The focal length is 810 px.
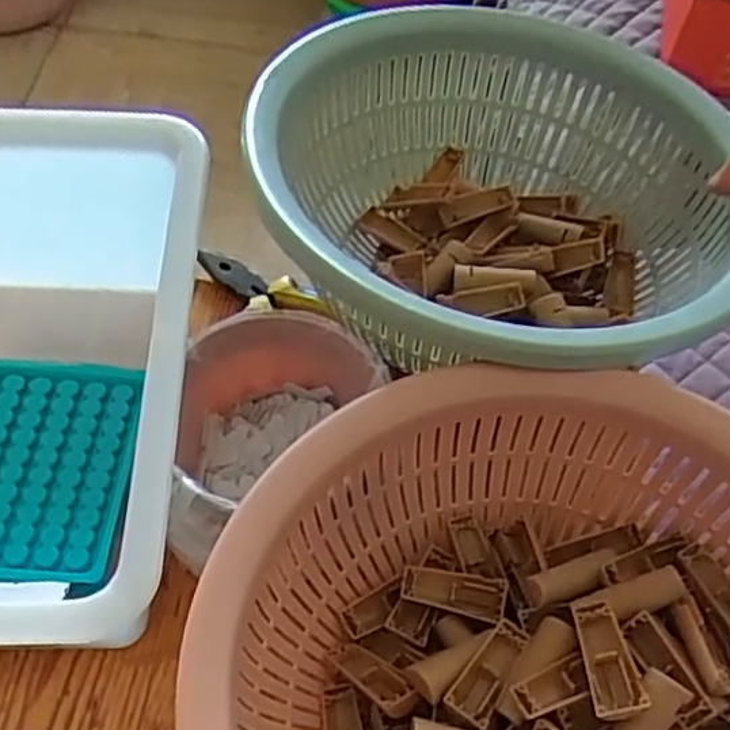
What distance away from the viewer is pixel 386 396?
0.360 m

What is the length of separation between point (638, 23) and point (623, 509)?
621mm

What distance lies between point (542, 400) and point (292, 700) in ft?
0.584

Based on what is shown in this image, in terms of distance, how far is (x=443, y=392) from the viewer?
36.5 cm

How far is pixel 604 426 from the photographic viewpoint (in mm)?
381

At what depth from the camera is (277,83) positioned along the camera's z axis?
481 millimetres

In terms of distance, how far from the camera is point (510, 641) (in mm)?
359

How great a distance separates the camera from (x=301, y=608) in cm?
36.8

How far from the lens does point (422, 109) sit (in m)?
0.561

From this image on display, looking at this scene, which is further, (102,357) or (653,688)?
(102,357)

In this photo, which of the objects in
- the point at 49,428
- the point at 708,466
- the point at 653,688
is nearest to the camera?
the point at 653,688

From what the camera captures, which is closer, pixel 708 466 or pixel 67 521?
pixel 708 466

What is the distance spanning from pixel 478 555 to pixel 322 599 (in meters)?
0.082

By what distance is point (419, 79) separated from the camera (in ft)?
1.790

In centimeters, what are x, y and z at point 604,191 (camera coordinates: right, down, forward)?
(15.5, -10.8, 54.5)

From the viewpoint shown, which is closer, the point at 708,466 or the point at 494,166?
the point at 708,466

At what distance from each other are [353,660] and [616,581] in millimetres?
131

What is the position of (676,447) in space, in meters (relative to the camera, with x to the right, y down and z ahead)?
(0.142, 0.039, 0.369)

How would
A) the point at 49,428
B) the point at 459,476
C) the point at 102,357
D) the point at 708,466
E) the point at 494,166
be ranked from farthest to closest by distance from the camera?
the point at 494,166, the point at 102,357, the point at 49,428, the point at 459,476, the point at 708,466

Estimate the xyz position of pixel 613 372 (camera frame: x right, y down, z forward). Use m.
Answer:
(0.113, 0.005, 0.370)

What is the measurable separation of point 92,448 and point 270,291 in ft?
0.485

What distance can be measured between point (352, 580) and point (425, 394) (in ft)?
0.338

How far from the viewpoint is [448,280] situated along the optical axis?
51.5 cm
